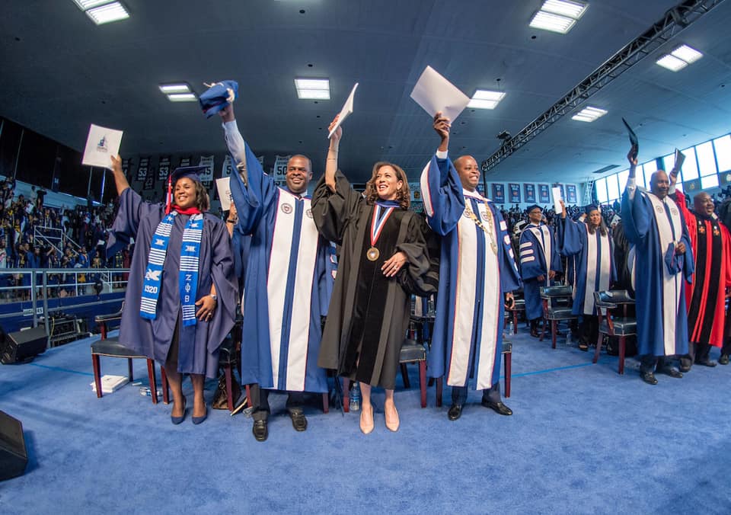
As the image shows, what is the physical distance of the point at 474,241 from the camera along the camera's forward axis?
233 centimetres

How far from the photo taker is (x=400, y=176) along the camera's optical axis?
2312mm

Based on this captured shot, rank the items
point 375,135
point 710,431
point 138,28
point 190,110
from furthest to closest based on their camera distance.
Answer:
point 375,135, point 190,110, point 138,28, point 710,431

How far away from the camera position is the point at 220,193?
3080mm

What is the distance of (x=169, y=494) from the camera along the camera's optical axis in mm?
1512

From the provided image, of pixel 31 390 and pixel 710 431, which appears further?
pixel 31 390

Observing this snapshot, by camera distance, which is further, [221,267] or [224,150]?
[224,150]

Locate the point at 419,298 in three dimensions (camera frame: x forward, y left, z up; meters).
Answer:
(3.98, -0.65, -0.49)

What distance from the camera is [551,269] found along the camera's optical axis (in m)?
5.42

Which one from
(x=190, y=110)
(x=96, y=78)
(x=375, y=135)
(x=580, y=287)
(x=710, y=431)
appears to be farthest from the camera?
(x=375, y=135)

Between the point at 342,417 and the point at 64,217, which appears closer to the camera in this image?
the point at 342,417

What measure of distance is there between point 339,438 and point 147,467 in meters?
1.04

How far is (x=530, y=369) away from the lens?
3.42m

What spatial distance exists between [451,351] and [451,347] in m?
0.03

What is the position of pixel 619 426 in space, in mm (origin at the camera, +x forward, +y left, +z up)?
(2111, -1632, -1084)

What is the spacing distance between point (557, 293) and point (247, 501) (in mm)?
4561

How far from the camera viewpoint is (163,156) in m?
12.7

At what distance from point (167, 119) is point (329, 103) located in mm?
5000

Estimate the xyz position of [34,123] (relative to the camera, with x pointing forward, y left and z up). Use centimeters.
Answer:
(1034, 1042, 423)

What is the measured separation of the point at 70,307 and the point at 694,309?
8372mm

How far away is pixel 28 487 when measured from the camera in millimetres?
1574

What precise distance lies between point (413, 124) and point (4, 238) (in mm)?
12359

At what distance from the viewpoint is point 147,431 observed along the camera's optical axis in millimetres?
2164
